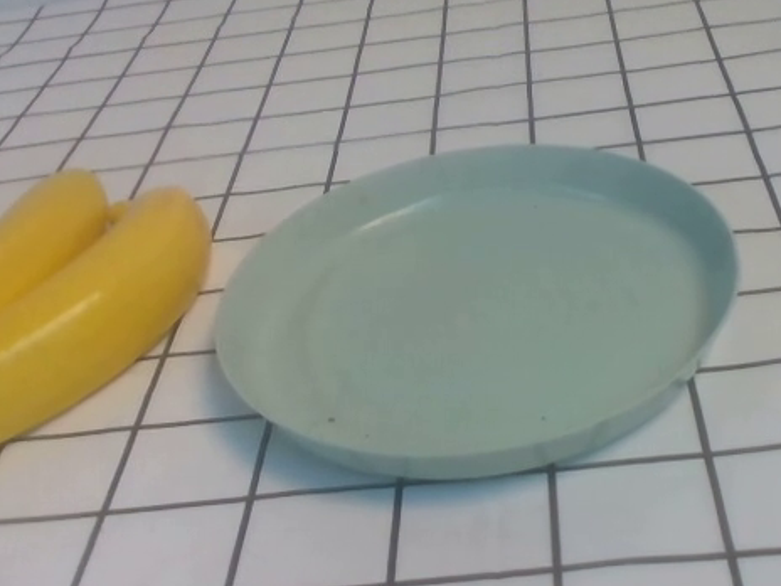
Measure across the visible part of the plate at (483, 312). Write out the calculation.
Actual span ≈ 19.2 cm
Edges: (220, 359), (737, 267)
Span in pixels = √((737 − 220)² + (359 − 267)²) = 525 px
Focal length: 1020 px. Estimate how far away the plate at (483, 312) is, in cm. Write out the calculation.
Depth = focal length × actual span ÷ span in pixels = 1020 × 19.2 ÷ 525 = 37.3 cm
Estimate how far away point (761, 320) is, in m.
0.379
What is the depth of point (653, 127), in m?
0.499
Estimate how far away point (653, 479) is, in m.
0.326
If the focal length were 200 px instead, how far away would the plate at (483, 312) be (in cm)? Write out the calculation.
Depth = focal length × actual span ÷ span in pixels = 200 × 19.2 ÷ 525 = 7.3 cm
